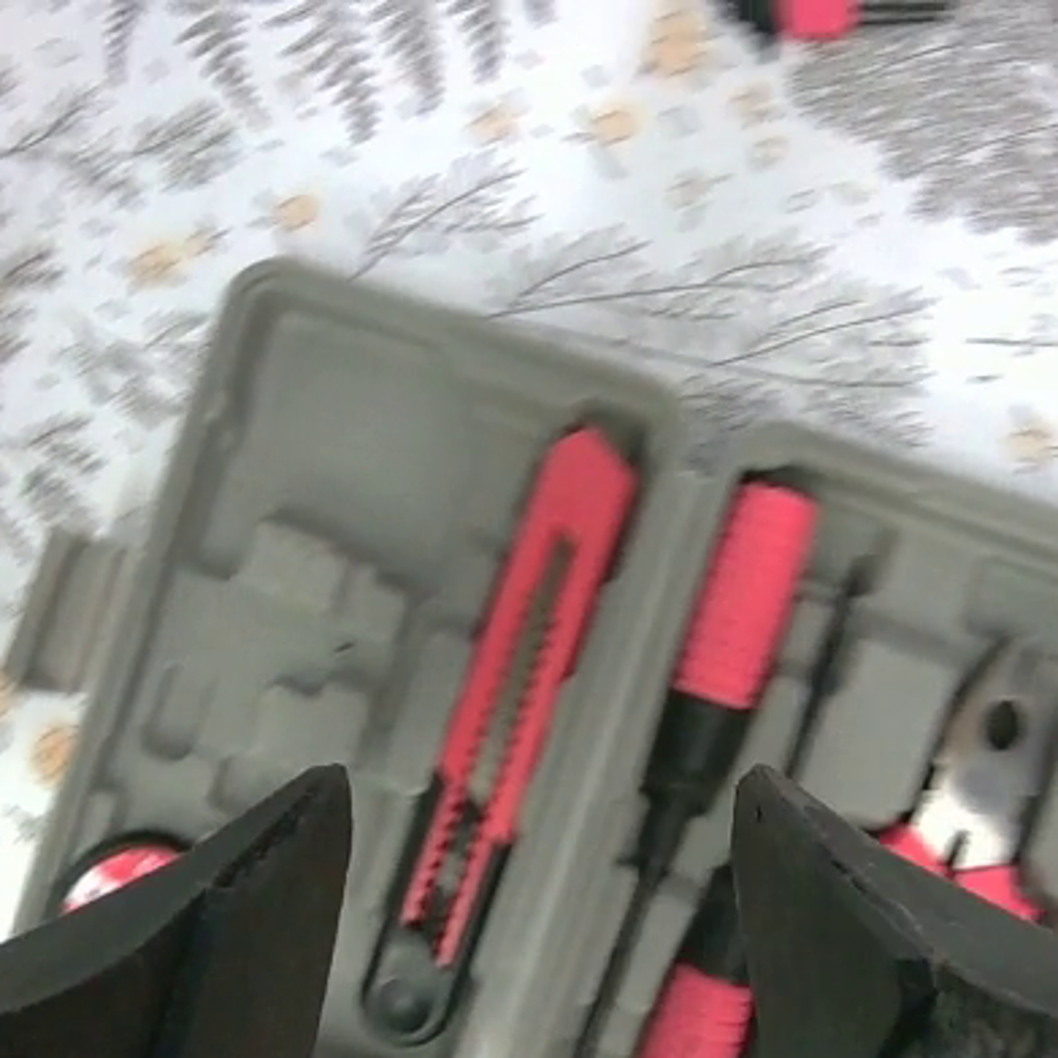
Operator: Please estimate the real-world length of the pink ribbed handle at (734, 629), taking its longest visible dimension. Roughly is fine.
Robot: close to 2 in
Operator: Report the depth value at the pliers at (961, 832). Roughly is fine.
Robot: I'd estimate 10 in.
